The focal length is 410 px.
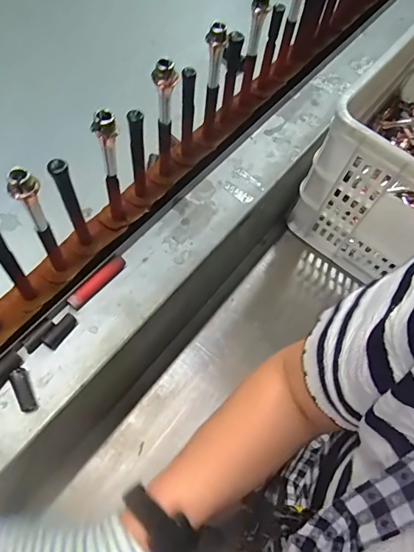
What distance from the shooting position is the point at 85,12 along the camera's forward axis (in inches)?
52.23

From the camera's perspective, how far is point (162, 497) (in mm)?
348

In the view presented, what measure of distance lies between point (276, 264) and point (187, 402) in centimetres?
31.7

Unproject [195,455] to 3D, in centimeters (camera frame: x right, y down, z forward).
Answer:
(-1.0, 15.9, 36.4)

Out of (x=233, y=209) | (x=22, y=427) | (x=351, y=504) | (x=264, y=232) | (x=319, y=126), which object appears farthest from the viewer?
(x=264, y=232)

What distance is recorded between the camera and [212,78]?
570 millimetres

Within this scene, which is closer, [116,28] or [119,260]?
[119,260]

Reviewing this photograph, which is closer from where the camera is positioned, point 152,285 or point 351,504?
point 351,504

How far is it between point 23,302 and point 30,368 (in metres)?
0.081

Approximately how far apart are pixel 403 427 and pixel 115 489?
0.502 m

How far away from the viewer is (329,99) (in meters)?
0.810

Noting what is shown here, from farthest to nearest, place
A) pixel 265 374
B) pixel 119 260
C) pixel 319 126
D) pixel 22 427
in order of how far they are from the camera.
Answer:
pixel 319 126 > pixel 119 260 > pixel 22 427 > pixel 265 374

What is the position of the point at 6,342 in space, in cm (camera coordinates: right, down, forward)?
(-23.3, 7.8, 47.9)

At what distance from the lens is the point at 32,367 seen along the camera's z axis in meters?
0.497

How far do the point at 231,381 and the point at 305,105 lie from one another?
1.740 feet

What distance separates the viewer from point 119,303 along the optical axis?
537 mm

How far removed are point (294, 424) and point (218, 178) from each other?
0.415 meters

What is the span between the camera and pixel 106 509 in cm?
58.2

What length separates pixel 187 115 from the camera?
0.587 meters

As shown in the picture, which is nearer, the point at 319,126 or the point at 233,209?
the point at 233,209

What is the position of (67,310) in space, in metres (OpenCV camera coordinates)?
(-0.178, 0.045, 0.523)

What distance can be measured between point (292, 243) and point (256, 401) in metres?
0.515

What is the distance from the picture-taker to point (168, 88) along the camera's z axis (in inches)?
18.84
